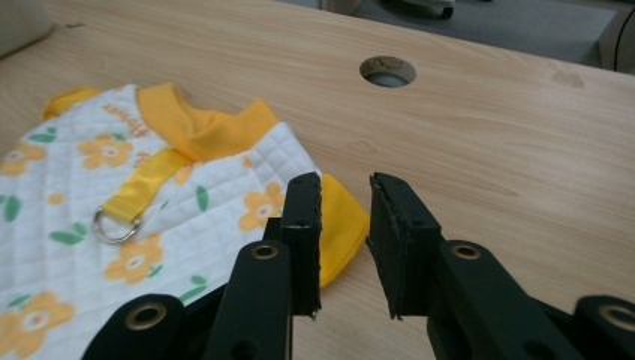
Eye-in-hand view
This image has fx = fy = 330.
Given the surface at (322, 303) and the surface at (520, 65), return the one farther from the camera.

the surface at (520, 65)

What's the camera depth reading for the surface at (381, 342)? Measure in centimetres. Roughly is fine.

15 centimeters

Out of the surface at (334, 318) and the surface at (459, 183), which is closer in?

the surface at (334, 318)

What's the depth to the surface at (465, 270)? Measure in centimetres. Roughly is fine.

6 centimeters

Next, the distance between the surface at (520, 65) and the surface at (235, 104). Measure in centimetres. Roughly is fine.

26 centimeters

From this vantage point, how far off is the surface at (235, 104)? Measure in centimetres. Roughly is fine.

26 centimeters

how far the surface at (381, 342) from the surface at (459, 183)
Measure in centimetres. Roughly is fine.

11 centimeters

